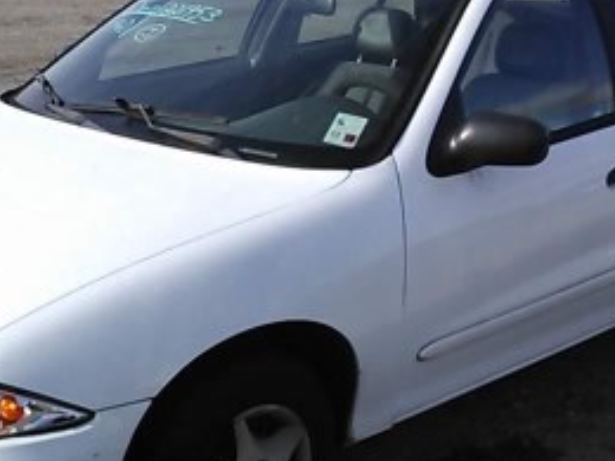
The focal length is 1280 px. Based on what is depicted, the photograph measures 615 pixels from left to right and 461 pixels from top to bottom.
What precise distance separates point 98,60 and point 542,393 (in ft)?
6.53

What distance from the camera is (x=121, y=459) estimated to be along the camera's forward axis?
278 cm

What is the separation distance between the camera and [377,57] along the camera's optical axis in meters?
3.76

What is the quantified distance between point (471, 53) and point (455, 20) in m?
0.12

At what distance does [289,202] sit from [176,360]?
23.0 inches

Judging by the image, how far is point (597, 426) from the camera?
14.7 feet

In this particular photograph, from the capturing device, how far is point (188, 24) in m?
4.30

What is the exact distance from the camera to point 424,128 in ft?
11.6

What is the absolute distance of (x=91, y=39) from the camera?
14.8 ft

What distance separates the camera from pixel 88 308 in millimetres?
2754

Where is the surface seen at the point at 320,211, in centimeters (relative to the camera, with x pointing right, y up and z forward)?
(3, 5, 323)

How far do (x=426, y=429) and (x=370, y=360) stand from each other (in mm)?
1103

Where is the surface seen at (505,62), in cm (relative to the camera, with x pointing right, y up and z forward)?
(58, 49, 390)

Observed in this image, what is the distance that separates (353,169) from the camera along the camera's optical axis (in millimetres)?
3409

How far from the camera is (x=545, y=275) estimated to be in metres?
3.91

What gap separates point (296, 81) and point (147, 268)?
43.8 inches

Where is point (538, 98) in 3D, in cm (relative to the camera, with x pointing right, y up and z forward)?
(69, 40, 399)

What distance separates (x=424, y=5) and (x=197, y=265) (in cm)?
132
